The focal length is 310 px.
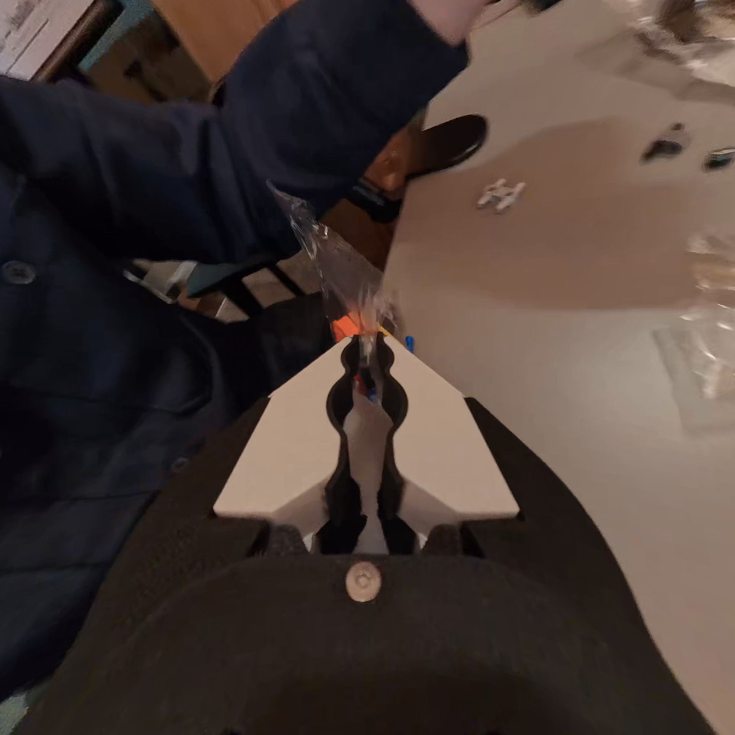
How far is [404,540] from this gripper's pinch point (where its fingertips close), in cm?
10.4

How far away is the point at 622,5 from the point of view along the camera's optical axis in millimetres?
214

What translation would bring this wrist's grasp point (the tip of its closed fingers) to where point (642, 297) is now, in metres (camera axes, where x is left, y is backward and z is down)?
(-0.136, 0.000, -0.020)

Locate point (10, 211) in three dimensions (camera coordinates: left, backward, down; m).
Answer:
(0.217, -0.188, -0.095)

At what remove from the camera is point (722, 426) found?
0.12 meters

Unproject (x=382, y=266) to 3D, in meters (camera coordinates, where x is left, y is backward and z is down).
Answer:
(-0.033, -0.666, -0.219)

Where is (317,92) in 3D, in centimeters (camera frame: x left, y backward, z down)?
(3.3, -20.0, -17.8)

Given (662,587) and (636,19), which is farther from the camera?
(636,19)

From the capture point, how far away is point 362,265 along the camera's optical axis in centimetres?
15.1

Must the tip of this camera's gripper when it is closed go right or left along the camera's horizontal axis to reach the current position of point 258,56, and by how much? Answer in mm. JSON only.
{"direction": "left", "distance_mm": 74}

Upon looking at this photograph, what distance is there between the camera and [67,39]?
17.48 inches

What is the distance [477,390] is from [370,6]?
21.7 cm

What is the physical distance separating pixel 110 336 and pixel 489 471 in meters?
0.25

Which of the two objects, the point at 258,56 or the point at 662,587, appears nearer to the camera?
the point at 662,587

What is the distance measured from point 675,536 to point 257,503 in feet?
0.49

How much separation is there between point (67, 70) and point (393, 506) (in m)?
0.77

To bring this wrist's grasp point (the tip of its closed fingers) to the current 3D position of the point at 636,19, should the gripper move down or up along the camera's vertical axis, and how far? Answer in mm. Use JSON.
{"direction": "up", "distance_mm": 222}

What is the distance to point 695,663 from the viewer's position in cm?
9.9

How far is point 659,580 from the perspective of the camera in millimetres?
111

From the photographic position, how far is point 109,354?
0.21 m

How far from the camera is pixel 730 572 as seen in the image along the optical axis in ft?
0.34

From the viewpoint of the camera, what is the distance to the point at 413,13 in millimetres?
167

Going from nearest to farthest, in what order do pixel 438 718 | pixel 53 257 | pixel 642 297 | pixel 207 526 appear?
pixel 438 718 → pixel 207 526 → pixel 642 297 → pixel 53 257

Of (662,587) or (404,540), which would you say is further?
(404,540)

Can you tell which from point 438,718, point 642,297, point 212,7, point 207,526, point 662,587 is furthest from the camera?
point 212,7

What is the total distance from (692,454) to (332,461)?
0.472ft

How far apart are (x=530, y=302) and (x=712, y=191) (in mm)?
101
